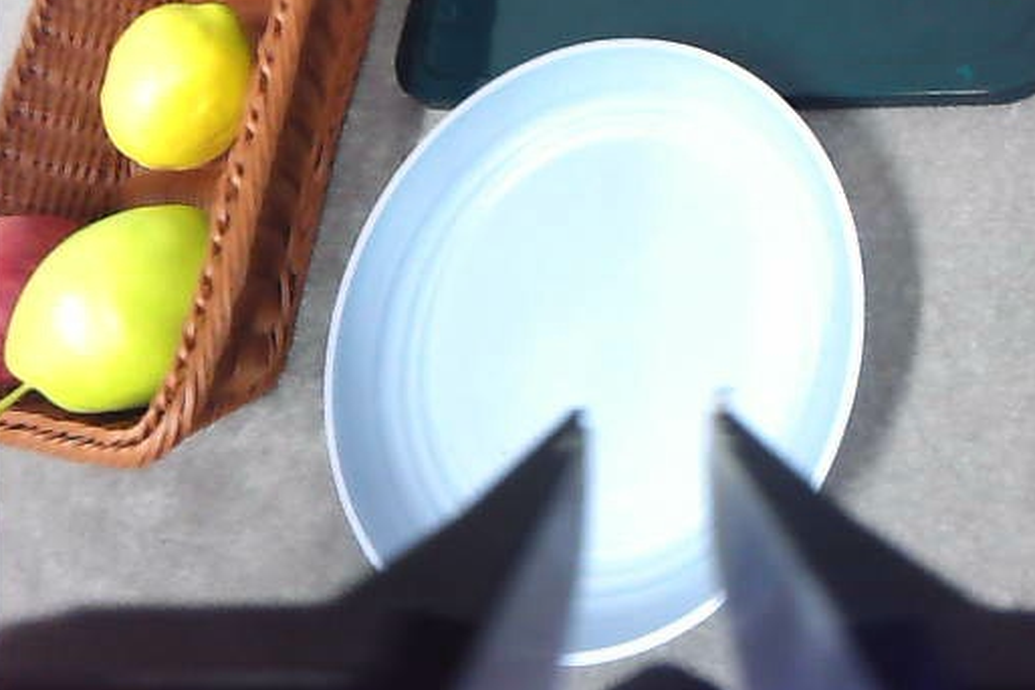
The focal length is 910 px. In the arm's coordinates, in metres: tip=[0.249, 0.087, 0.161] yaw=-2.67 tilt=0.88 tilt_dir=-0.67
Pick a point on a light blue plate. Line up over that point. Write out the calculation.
Light blue plate: pixel (594, 299)
Going straight down, the gripper lands at: (901, 566)
Error right in the image ≈ -0.095 m
Error up in the image ≈ 0.090 m
Image right, in the arm's axes = (cos(yaw), sin(yaw)) = (cos(-2.67), sin(-2.67)) = (-0.891, -0.454)
Image up, in the arm's axes = (-sin(yaw), cos(yaw)) = (0.454, -0.891)
Move = error right × image right + error up × image up = -0.095 × (-0.891, -0.454) + 0.090 × (0.454, -0.891) = (0.126, -0.037) m
Target = tip + move = (0.249, 0.087) + (0.126, -0.037) = (0.375, 0.050) m
Length of the move = √(0.126² + (-0.037)²) = 0.131 m
Lined up to begin with (within 0.02 m)? 0.131 ≥ 0.02, so no
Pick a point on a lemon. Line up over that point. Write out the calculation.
Lemon: pixel (176, 83)
Going straight down, the gripper lands at: (901, 566)
Error right in the image ≈ -0.257 m
Error up in the image ≈ 0.189 m
Image right, in the arm's axes = (cos(yaw), sin(yaw)) = (cos(-2.67), sin(-2.67)) = (-0.891, -0.454)
Image up, in the arm's axes = (-sin(yaw), cos(yaw)) = (0.454, -0.891)
Move = error right × image right + error up × image up = -0.257 × (-0.891, -0.454) + 0.189 × (0.454, -0.891) = (0.315, -0.052) m
Target = tip + move = (0.249, 0.087) + (0.315, -0.052) = (0.564, 0.035) m
Length of the move = √(0.315² + (-0.052)²) = 0.319 m
Lined up to begin with (within 0.02 m)? 0.319 ≥ 0.02, so no
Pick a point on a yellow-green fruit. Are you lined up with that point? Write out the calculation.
Yellow-green fruit: pixel (105, 307)
Going straight down, the gripper lands at: (901, 566)
Error right in the image ≈ -0.254 m
Error up in the image ≈ 0.088 m
Image right, in the arm's axes = (cos(yaw), sin(yaw)) = (cos(-2.67), sin(-2.67)) = (-0.891, -0.454)
Image up, in the arm's axes = (-sin(yaw), cos(yaw)) = (0.454, -0.891)
Move = error right × image right + error up × image up = -0.254 × (-0.891, -0.454) + 0.088 × (0.454, -0.891) = (0.266, 0.037) m
Target = tip + move = (0.249, 0.087) + (0.266, 0.037) = (0.515, 0.124) m
Length of the move = √(0.266² + 0.037²) = 0.269 m
Lined up (within 0.02 m)? 0.269 ≥ 0.02, so no
